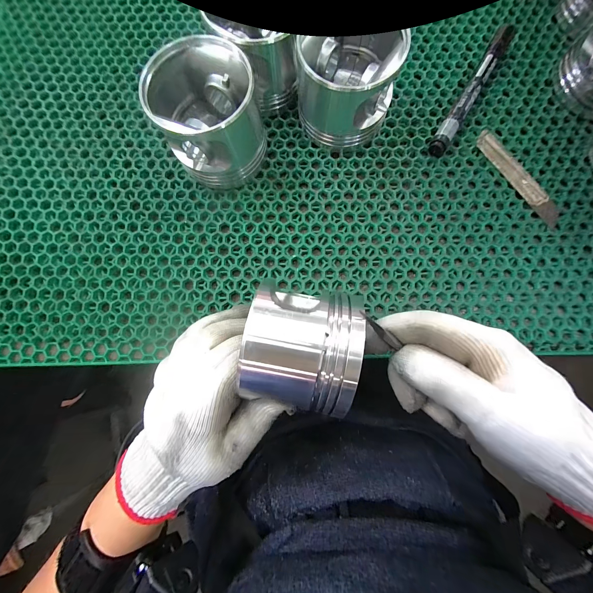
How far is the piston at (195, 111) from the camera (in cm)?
21.4
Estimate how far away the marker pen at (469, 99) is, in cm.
24.0
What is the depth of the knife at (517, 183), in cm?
23.6
